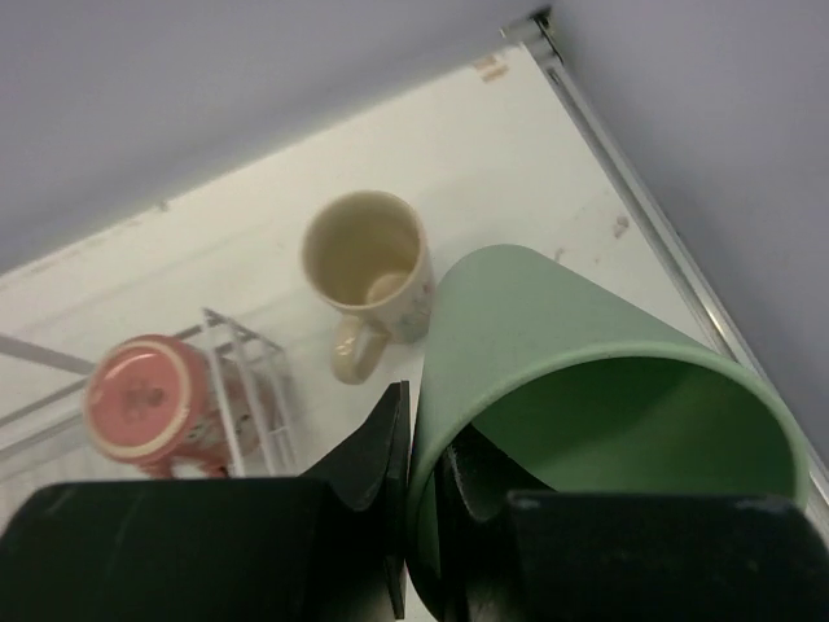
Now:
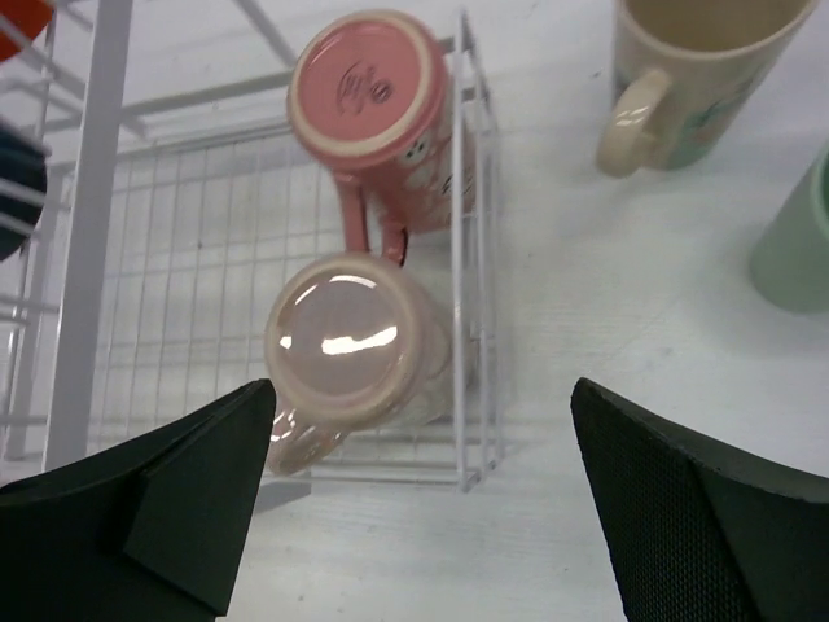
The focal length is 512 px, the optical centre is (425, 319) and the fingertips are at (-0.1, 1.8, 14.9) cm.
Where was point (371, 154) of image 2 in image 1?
[161, 448]
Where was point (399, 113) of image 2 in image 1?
[173, 411]
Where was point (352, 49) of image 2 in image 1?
[126, 374]
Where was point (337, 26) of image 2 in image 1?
[109, 359]
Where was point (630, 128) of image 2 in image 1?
[347, 354]
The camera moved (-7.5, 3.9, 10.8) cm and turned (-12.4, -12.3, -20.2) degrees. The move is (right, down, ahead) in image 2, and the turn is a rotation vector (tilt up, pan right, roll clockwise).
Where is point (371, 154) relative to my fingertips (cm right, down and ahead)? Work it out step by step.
Match in image 1: (161, 448)
Lens distortion: small
With the camera's turn undone = (161, 448) rotated by (12.4, 12.3, 20.2) degrees = (282, 260)
Parallax in y = 260 - 154 = 106 px
Pixels from centre = 260 - 319 = -59 px
Depth = (focal length * move down - pixels from centre * move ahead) / parallax = (512 * 3.9 - (-59) * 10.8) / 106 = (1996.8 - (-637.2)) / 106 = 2634 / 106 = 24.8 cm
Right of the camera = (x - centre x) * depth / focal length = (371 - 425) * 24.8 / 512 = -2.6 cm
Down from the camera = (y - centre y) * depth / focal length = (154 - 319) * 24.8 / 512 = -8.0 cm
Offset = (right, down, depth) - fingertips = (-2.6, -8.0, 24.8) - (-0.1, 1.8, 14.9) = (-2.5, -9.8, 9.9) cm
Between the fingers? no
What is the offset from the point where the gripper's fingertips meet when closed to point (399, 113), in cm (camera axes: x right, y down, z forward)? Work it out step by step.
Match in image 1: (173, 411)
Lens distortion: small
With the camera's turn undone = (173, 411) rotated by (12.4, 12.3, 20.2) degrees = (300, 231)
Parallax in y = 231 - 113 = 118 px
Pixels from centre = 231 - 319 = -88 px
Depth = (focal length * move down - pixels from centre * move ahead) / parallax = (512 * 3.9 - (-88) * 10.8) / 118 = (1996.8 - (-950.4)) / 118 = 2947.2 / 118 = 25.0 cm
Right of the camera = (x - centre x) * depth / focal length = (399 - 425) * 25.0 / 512 = -1.3 cm
Down from the camera = (y - centre y) * depth / focal length = (113 - 319) * 25.0 / 512 = -10.1 cm
Offset = (right, down, depth) - fingertips = (-1.3, -10.1, 25.0) - (-0.1, 1.8, 14.9) = (-1.2, -11.9, 10.1) cm
Between the fingers? no
